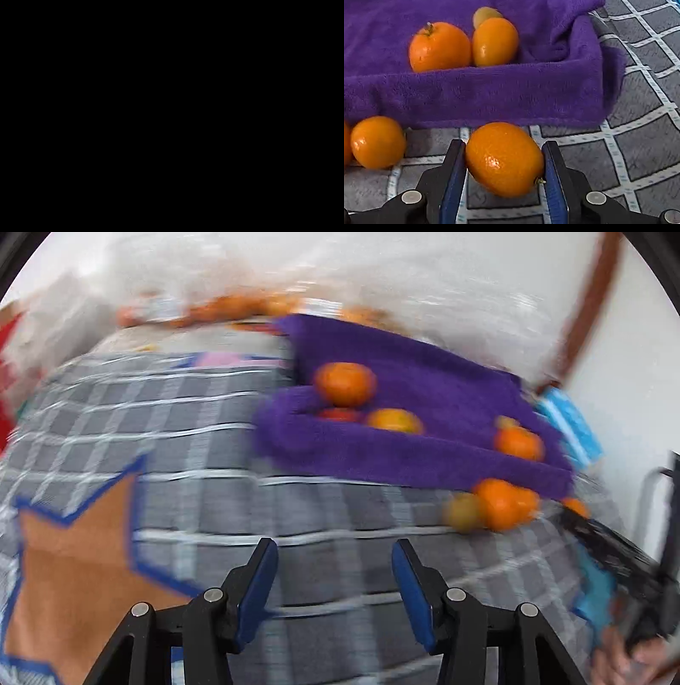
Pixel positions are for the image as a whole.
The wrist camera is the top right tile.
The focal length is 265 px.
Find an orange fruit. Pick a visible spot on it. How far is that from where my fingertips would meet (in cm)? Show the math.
Where the fingertips would meet: at (506, 153), depth ≈ 12.9 cm
Orange fruit: at (504, 160), depth ≈ 10.0 cm
Forward = object depth − fingertip depth = 10.0 − 12.9 = -2.9 cm
Right of the fingertips ≈ -0.1 cm
Down from the fingertips ≈ -0.6 cm
Straight-line distance = √(forward² + right² + down²) = √((-2.9)² + (-0.1)² + (-0.6)²) = 3.0 cm
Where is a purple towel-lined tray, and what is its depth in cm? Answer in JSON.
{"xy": [430, 89], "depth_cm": 14.3}
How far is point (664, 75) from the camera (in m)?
0.166
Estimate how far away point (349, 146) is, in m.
0.137
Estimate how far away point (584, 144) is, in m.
0.140
